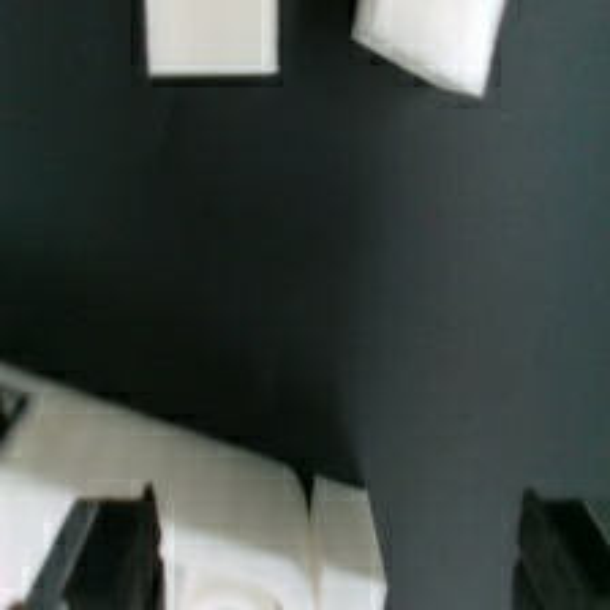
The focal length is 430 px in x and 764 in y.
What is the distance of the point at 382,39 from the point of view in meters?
0.106

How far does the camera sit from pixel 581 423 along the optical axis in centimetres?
16.4

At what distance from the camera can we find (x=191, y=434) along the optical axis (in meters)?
0.151

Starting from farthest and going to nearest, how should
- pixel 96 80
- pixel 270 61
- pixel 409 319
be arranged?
pixel 409 319 → pixel 96 80 → pixel 270 61

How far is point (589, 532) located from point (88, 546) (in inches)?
3.30

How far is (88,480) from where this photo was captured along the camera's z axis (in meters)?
0.123

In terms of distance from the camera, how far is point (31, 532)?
0.390 feet

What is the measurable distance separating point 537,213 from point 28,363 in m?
0.174

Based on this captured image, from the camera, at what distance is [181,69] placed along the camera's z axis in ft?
0.337

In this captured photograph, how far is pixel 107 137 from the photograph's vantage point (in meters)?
0.133

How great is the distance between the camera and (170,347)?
5.74 inches

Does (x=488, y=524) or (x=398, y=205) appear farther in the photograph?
(x=488, y=524)

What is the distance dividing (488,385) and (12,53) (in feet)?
0.548

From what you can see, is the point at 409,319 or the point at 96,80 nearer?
the point at 96,80

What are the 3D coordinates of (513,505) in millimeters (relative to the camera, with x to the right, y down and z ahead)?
(79, 45, 168)

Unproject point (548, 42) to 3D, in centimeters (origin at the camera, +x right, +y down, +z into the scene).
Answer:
(7.7, -4.7, 13.9)

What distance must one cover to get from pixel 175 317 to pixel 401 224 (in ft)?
0.256

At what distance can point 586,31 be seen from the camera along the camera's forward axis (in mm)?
139

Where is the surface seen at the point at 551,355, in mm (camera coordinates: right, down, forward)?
(89, 11, 158)

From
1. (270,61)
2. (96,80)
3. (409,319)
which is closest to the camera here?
(270,61)

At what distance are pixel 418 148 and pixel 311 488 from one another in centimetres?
7.8

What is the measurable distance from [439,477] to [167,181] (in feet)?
0.376
